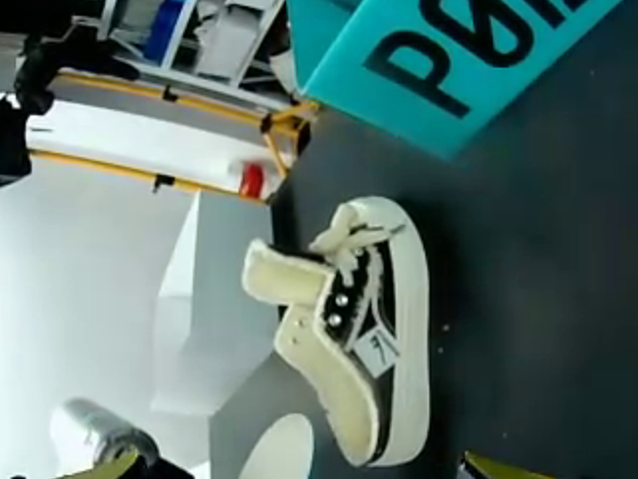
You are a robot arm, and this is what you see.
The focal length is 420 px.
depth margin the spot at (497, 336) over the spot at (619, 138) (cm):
6
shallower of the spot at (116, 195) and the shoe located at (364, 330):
shoe located at (364, 330)
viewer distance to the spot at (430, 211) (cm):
39
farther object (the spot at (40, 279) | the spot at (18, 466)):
spot at (40, 279)
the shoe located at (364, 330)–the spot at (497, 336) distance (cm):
11
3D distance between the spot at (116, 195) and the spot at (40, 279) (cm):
60
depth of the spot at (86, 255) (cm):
175
